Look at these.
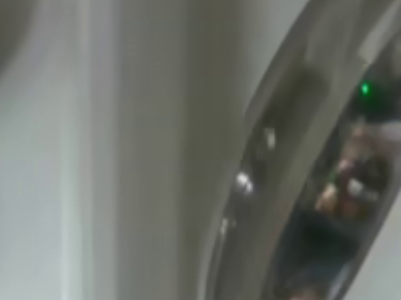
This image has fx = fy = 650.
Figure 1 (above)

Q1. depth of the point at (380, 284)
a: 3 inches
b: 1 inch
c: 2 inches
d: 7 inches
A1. d

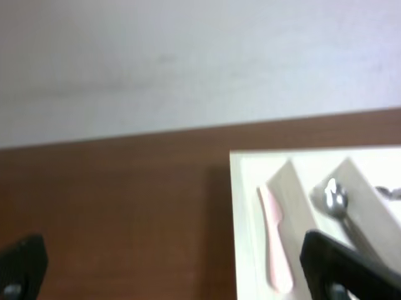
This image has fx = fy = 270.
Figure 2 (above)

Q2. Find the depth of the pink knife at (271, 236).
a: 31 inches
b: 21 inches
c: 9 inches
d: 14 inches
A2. d

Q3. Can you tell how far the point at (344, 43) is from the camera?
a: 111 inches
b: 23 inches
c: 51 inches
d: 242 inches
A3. b

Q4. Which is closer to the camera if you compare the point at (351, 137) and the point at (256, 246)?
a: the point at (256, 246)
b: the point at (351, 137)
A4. a

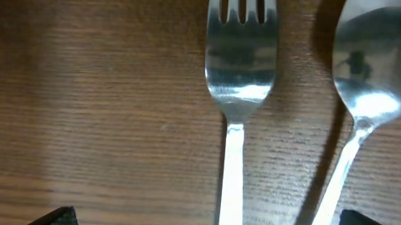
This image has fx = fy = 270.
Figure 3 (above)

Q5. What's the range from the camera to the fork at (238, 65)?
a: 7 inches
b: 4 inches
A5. b

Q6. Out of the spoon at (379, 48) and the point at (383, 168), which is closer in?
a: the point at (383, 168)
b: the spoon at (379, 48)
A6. b

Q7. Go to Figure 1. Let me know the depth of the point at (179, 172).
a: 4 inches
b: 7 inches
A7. b

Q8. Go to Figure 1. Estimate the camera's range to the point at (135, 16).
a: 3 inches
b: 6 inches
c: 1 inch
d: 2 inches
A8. b

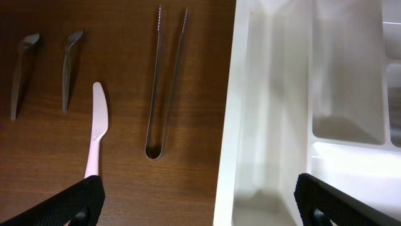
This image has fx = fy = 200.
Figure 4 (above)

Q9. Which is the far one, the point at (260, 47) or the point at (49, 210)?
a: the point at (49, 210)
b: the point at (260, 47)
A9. b

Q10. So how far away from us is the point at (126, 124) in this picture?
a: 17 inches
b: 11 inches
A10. b

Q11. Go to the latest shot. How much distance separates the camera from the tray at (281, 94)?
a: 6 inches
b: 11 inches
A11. b

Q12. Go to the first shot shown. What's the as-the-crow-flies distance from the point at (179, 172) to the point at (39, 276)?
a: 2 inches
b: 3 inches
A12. a

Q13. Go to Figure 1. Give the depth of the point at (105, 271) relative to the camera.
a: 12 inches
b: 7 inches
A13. b

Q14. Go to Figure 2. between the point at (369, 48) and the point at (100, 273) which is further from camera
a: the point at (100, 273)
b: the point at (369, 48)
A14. b

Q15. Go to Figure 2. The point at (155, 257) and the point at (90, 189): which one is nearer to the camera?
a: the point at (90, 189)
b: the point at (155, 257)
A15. b

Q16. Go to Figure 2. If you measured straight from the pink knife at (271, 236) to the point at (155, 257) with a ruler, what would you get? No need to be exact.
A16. 6 inches

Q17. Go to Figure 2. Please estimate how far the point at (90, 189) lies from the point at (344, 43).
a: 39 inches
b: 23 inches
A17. b

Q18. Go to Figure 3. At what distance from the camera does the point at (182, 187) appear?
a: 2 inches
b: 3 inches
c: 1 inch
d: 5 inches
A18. d

